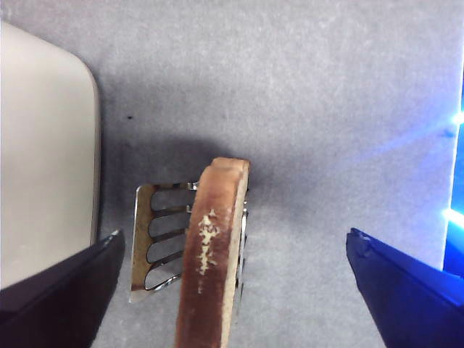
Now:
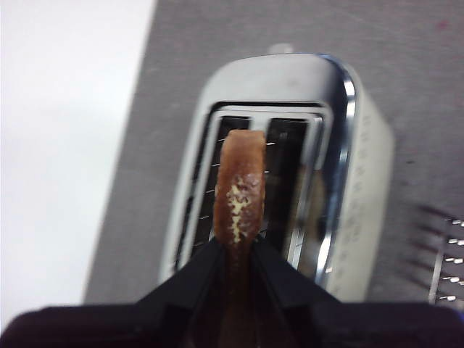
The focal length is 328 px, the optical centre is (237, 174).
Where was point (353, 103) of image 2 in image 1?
out of view
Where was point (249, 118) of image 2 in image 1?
out of view
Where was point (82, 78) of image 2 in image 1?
out of view
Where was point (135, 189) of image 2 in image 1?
out of view
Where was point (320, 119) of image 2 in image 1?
out of view
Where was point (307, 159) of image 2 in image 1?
out of view
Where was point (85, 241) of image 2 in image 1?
out of view
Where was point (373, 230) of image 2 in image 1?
[60, 217]
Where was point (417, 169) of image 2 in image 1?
[138, 125]
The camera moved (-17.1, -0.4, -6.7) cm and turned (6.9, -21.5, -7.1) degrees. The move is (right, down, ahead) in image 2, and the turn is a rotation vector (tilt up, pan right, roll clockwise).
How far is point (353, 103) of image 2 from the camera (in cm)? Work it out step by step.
Match in image 1: out of view, so can't triangulate
Depth by eye ≈ 24.0 cm
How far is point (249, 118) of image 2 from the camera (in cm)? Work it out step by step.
Match in image 1: out of view, so can't triangulate
Depth by eye ≈ 29.0 cm
